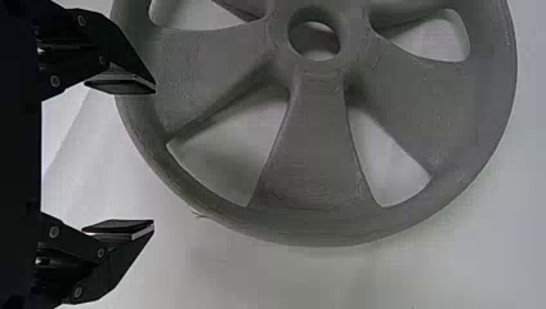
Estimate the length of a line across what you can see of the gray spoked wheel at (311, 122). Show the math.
Real span ≈ 25.2 cm
Opposite edges: (125, 122), (506, 122)
Apparent span = 506 - 125 = 381 px
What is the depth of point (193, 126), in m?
0.224
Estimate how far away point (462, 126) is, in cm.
20.3
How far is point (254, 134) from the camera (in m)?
0.224
